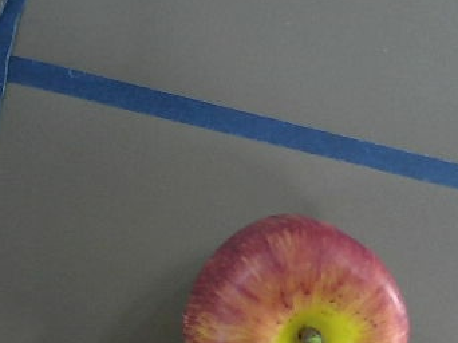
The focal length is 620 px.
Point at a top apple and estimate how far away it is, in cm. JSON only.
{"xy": [297, 320], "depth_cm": 17.9}
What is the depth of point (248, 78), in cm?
23.2
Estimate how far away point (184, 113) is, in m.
0.228
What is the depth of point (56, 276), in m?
0.224
